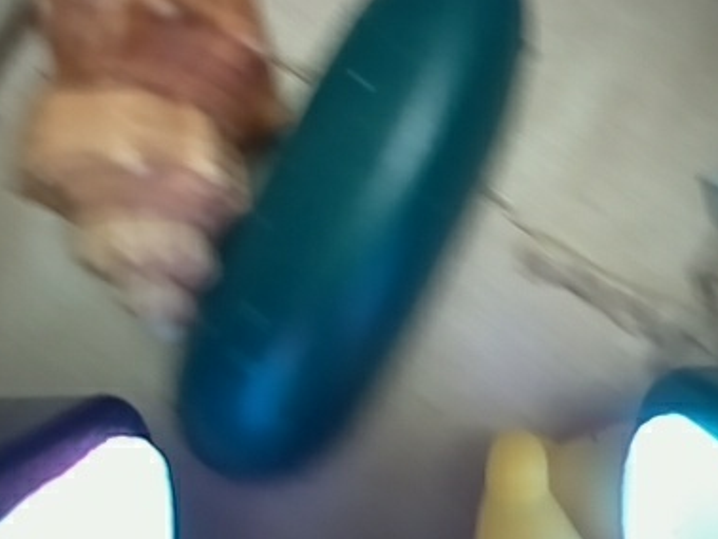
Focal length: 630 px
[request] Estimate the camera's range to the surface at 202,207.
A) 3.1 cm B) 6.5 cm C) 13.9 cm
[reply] B
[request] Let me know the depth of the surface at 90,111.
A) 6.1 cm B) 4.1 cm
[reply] A
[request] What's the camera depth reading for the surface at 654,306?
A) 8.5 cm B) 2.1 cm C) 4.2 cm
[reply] A
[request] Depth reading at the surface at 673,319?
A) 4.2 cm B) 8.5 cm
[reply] B
